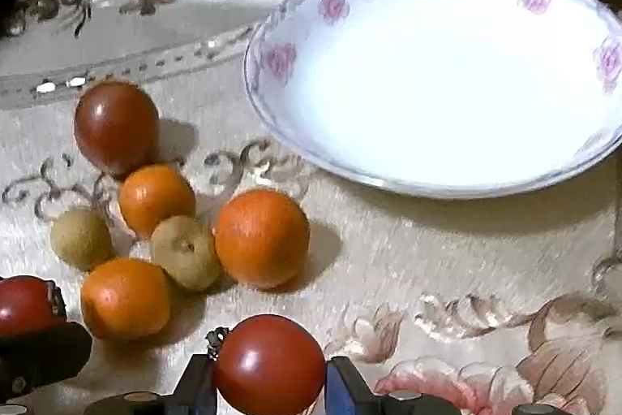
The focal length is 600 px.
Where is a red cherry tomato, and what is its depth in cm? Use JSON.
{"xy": [269, 372], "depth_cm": 13.5}
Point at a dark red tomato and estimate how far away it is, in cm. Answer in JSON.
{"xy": [116, 119], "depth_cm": 25.1}
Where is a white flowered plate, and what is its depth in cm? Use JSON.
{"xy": [418, 75], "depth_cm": 27.7}
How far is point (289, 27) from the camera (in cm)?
28.6
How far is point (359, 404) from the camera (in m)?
0.103
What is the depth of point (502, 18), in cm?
28.6
